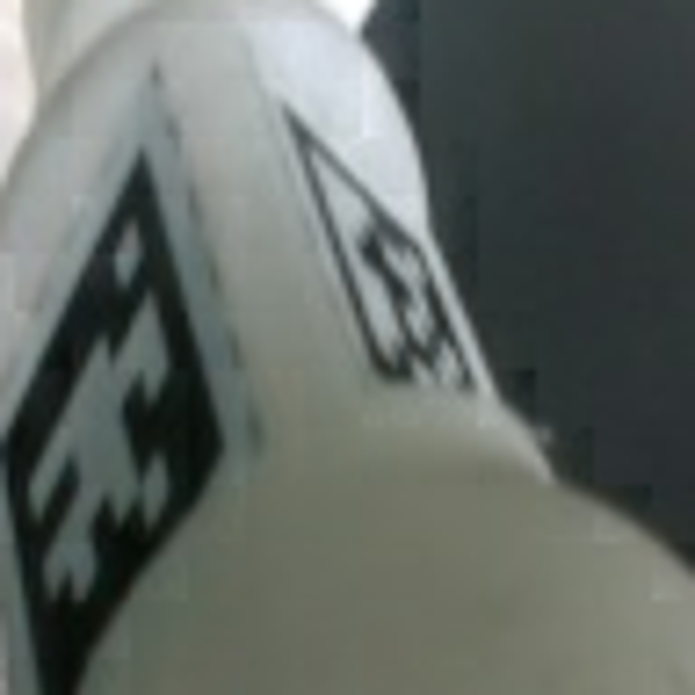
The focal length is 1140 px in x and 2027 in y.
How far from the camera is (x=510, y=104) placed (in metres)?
0.291

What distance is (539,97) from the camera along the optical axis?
29.3cm

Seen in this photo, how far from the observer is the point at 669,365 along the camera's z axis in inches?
13.29

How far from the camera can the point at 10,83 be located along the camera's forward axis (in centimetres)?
18.5

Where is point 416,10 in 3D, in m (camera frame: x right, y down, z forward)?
(0.016, -0.045, 0.274)

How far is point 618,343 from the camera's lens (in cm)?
32.8

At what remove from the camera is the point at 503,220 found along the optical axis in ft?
0.987

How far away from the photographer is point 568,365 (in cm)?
32.3

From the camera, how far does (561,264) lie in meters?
0.312

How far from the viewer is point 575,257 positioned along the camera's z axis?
0.313 meters
